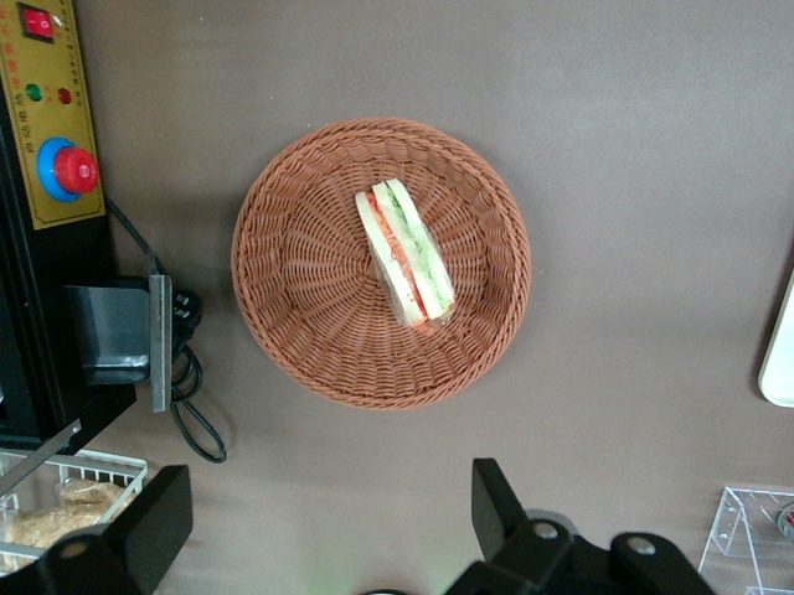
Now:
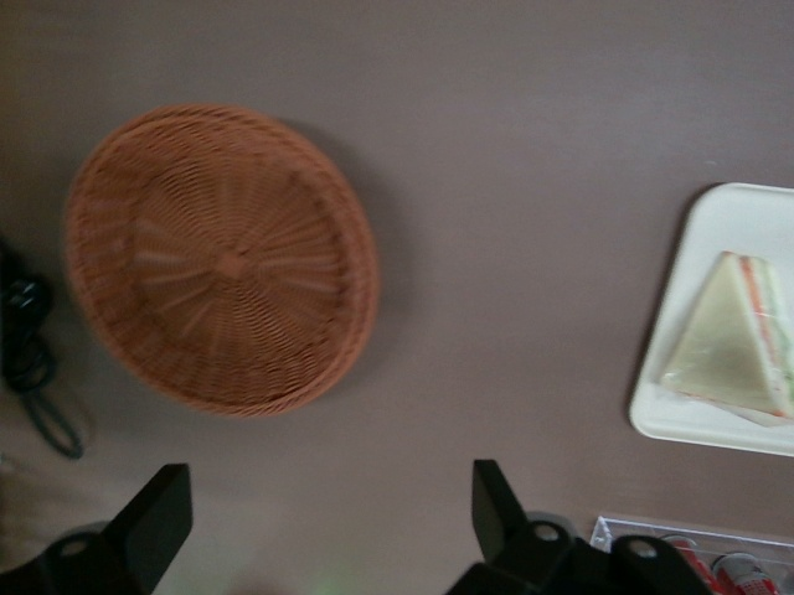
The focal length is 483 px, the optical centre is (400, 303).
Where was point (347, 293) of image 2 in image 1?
[491, 286]
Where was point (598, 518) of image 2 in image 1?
[725, 489]
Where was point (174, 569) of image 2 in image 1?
[308, 564]
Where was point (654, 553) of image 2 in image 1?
on the gripper
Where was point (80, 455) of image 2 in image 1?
[223, 459]
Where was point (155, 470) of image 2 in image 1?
[293, 469]
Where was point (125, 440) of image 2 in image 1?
[265, 442]
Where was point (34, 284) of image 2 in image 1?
[188, 299]
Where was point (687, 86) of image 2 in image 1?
out of view
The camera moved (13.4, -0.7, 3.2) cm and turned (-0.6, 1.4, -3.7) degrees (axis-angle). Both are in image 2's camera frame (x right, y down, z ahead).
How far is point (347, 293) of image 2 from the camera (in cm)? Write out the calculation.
Match in image 1: (491, 286)
Lens distortion: small
Corrected for the turn = (491, 286) rotated by (0.6, -1.4, 3.7) degrees = (480, 287)
Parallax in x = 480 - 347 = 133 px
Pixels from centre = 480 - 400 = 80 px
Depth = (focal length * move right - pixels from centre * move ahead) / parallax = (483 * 13.4 - 80 * 3.2) / 133 = (6472.2 - 256) / 133 = 6216.2 / 133 = 46.7 cm
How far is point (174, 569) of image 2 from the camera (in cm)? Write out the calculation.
Match in image 1: (308, 564)
Lens distortion: small
Corrected for the turn = (308, 564) rotated by (0.6, -1.4, 3.7) degrees = (280, 552)
Parallax in x = 280 - 174 = 106 px
Pixels from centre = 280 - 400 = -120 px
Depth = (focal length * move right - pixels from centre * move ahead) / parallax = (483 * 13.4 - (-120) * 3.2) / 106 = (6472.2 - (-384)) / 106 = 6856.2 / 106 = 64.7 cm
